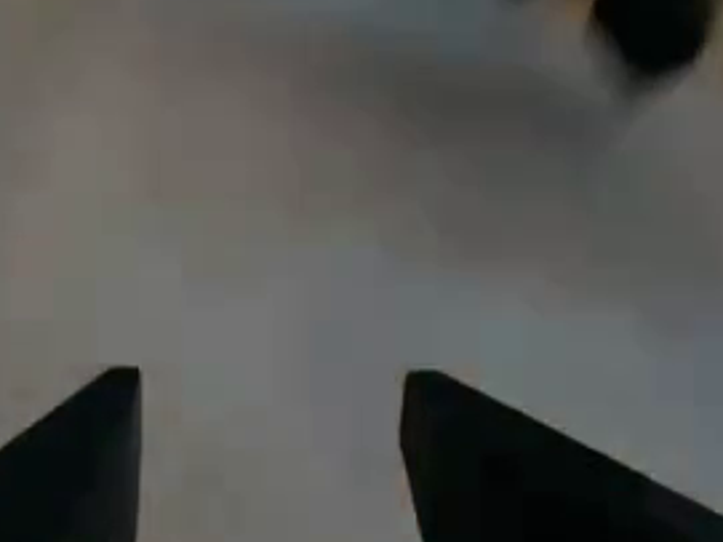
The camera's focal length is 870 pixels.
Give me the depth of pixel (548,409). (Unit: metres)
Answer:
Depth: 0.227 metres.
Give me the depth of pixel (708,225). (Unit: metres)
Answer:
Depth: 0.322 metres.
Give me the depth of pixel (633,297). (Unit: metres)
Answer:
Depth: 0.276 metres.
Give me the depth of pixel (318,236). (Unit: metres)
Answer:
Depth: 0.239 metres.
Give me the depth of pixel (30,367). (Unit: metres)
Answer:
Depth: 0.173 metres.
